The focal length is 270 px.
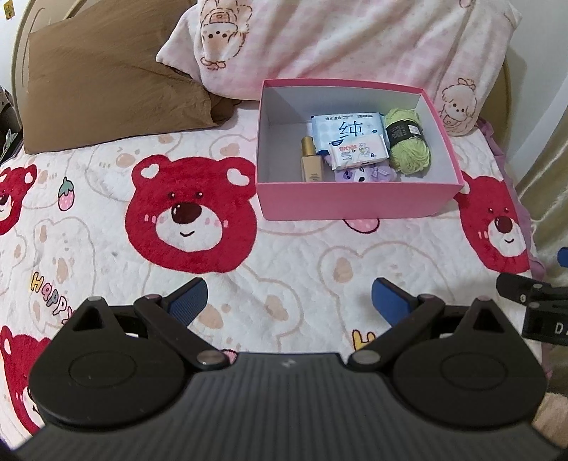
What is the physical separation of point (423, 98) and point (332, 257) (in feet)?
1.04

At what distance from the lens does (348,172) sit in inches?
15.40

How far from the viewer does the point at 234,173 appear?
436 millimetres

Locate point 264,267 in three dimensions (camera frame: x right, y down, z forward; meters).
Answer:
(-0.032, 0.064, 0.367)

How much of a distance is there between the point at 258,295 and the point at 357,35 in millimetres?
444

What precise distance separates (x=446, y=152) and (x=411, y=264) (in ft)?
0.59

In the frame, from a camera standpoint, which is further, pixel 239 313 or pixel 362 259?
pixel 362 259

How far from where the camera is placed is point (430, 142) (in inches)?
15.09

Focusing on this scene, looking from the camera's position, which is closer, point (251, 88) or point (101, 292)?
point (101, 292)

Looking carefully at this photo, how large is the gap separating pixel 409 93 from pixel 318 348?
429 millimetres

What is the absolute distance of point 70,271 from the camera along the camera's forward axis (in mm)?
344

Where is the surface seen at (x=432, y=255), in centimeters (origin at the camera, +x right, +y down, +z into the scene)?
(22.7, 5.3, 36.5)

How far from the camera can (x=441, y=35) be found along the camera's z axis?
1.047 feet

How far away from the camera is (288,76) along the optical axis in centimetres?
41.8

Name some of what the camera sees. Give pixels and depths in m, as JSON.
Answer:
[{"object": "large blue-white wipes pack", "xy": [346, 129], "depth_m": 0.412}, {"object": "small tissue pack", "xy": [357, 151], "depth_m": 0.372}, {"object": "green yarn ball", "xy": [408, 142], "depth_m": 0.373}, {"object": "pink box", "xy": [355, 200], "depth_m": 0.336}, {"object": "purple plush toy", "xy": [362, 175], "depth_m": 0.384}, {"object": "gold-capped foundation bottle", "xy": [311, 161], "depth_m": 0.402}]

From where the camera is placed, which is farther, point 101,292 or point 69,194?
point 69,194

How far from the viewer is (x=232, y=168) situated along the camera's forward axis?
0.44 meters

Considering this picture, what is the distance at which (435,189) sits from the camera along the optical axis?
0.30 metres
